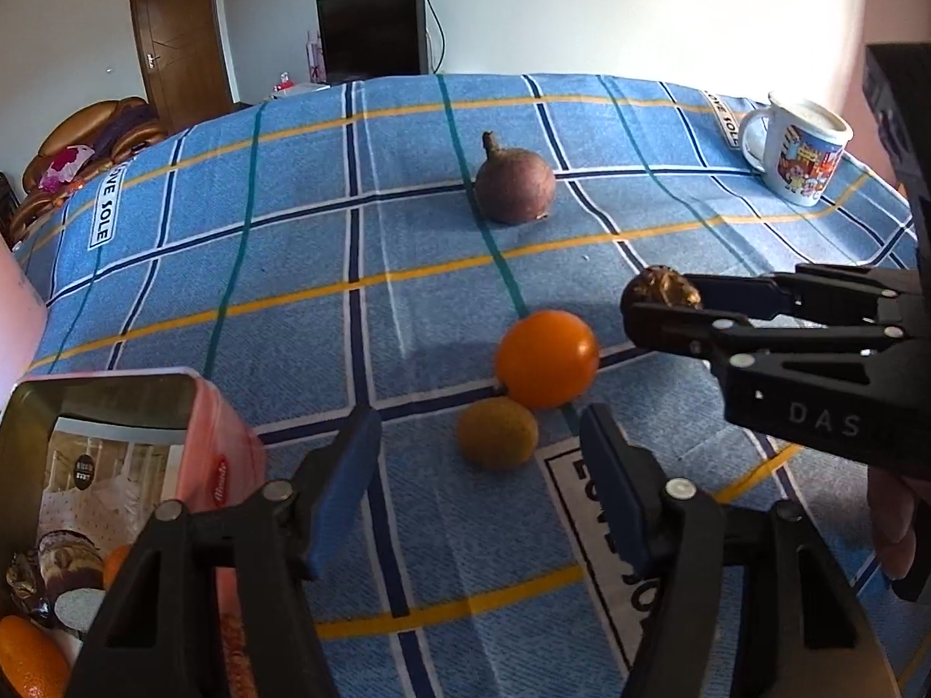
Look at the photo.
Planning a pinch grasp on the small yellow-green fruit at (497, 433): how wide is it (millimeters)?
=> roughly 27 millimeters
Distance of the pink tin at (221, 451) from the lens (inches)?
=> roughly 3.9 inches
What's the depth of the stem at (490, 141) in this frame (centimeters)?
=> roughly 21.3 centimeters
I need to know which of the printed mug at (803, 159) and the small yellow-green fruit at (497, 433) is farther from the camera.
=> the printed mug
